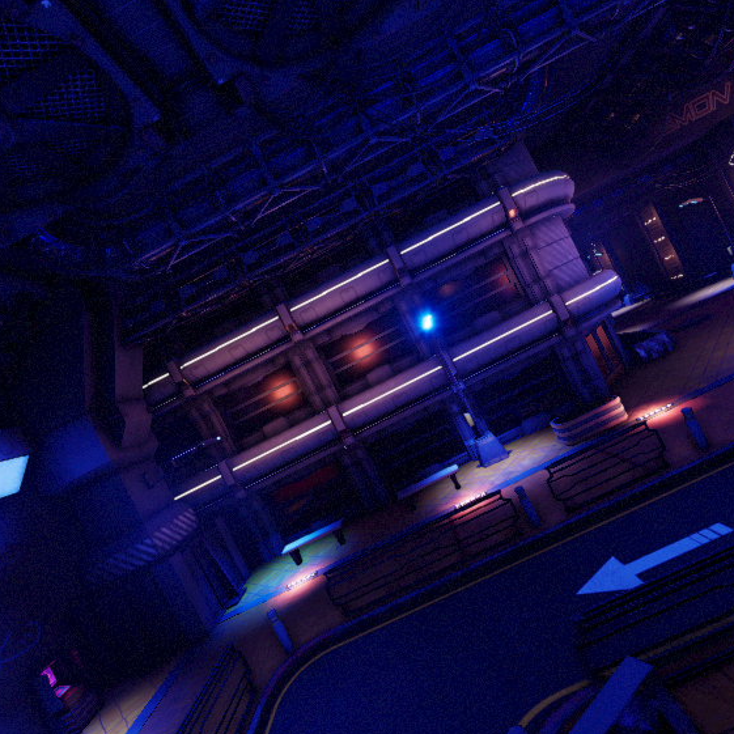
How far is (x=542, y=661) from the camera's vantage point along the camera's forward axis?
21.2 feet

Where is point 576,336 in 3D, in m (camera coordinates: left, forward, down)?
(-8.55, 17.04, -1.19)

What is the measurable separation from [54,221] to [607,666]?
13.7 m

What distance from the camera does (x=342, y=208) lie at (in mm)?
14445

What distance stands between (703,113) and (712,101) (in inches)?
33.2

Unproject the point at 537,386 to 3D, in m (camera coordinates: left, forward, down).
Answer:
(-7.21, 17.63, 0.87)

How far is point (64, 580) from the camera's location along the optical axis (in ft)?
45.3

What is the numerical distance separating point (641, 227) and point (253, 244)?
35.0 m

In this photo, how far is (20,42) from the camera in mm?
6705

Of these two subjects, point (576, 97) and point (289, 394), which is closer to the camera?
point (289, 394)

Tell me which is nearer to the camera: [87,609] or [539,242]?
[87,609]

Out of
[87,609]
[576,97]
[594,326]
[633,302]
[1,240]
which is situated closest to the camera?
[1,240]

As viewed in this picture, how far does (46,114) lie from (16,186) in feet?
6.98

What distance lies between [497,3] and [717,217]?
96.2 ft

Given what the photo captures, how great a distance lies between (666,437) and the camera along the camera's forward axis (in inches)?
443

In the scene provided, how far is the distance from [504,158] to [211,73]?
1317 centimetres

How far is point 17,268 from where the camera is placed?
502 inches

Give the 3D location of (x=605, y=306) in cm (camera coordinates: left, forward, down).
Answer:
(-982, 1725, -244)

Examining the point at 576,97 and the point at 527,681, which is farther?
the point at 576,97

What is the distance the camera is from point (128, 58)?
7404 millimetres

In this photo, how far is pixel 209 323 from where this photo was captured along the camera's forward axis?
18449 millimetres

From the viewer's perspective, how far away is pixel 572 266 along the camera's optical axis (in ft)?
58.3

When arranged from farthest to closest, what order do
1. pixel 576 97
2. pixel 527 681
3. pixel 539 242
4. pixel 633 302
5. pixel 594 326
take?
pixel 633 302
pixel 576 97
pixel 594 326
pixel 539 242
pixel 527 681
